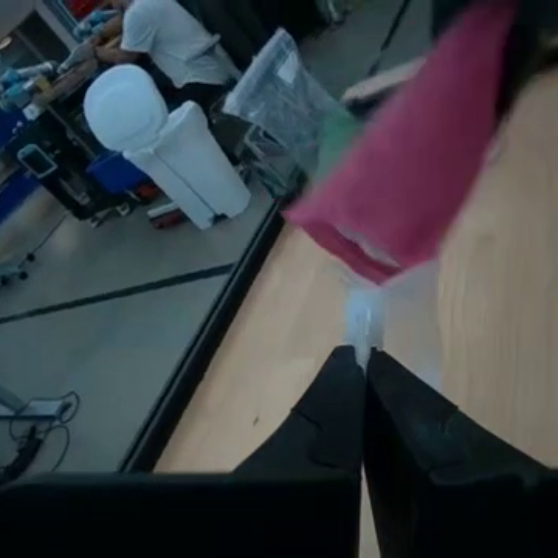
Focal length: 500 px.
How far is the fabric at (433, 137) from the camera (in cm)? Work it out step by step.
True span: about 3.8 cm
Edges: (391, 101), (477, 176)
Span in the image = sqrt((477 - 391)^2 + (176 - 101)^2) = 114 px
Distance from the camera = focal length * true span / span in the image = 500 * 3.8 / 114 = 16.7 cm
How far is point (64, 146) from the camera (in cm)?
353.7
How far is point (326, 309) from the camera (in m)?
0.434
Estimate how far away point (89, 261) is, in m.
3.555
